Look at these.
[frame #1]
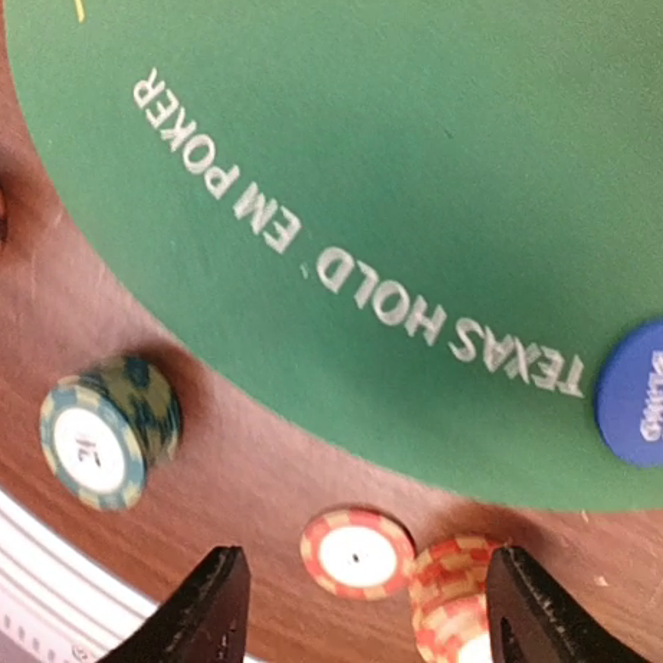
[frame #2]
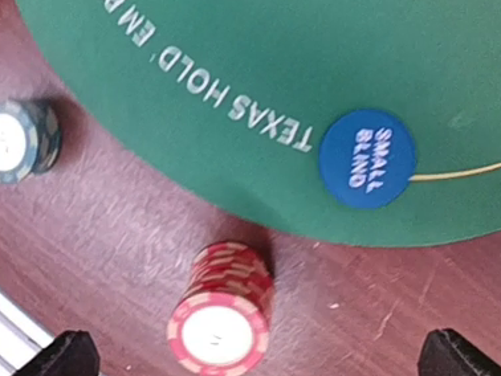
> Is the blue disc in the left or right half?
Right.
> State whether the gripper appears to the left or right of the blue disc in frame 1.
Left.
